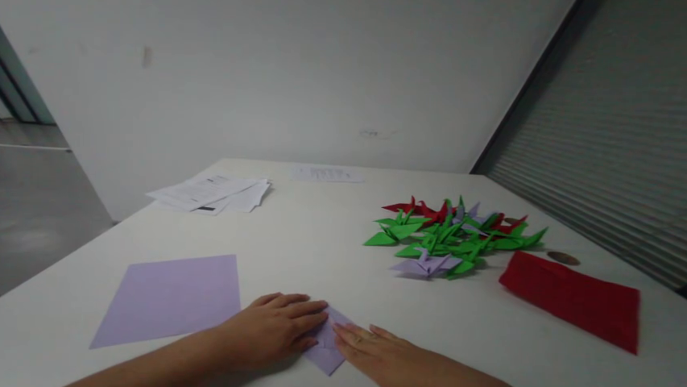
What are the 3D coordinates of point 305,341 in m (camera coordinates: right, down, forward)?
(-0.049, 0.258, 0.304)

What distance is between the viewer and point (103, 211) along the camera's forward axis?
1193 millimetres

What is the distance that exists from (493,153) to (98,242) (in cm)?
140.2

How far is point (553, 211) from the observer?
35.83 inches

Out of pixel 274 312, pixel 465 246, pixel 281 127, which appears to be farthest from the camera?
pixel 281 127

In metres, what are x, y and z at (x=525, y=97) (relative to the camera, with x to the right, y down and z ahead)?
(0.639, -0.450, 1.139)

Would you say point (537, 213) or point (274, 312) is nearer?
point (274, 312)

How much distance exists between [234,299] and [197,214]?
0.340 m

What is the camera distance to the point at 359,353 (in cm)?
29.4

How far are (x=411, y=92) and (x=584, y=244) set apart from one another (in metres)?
0.928

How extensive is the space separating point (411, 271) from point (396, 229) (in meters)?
0.138

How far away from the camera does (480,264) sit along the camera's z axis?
0.570 m

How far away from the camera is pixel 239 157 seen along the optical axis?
3.672 ft

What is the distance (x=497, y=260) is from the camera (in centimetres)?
58.1

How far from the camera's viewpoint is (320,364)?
295 mm

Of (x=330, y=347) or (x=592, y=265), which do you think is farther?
(x=592, y=265)

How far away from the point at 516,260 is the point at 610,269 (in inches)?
7.07

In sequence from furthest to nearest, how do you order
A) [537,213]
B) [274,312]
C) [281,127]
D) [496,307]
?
[281,127] > [537,213] > [496,307] > [274,312]

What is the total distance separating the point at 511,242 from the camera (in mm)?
645

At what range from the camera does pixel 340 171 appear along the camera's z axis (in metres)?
1.052

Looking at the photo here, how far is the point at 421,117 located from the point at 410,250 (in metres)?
0.916

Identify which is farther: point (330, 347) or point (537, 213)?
point (537, 213)

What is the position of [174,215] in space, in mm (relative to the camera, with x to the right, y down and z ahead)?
(-424, 70, 570)
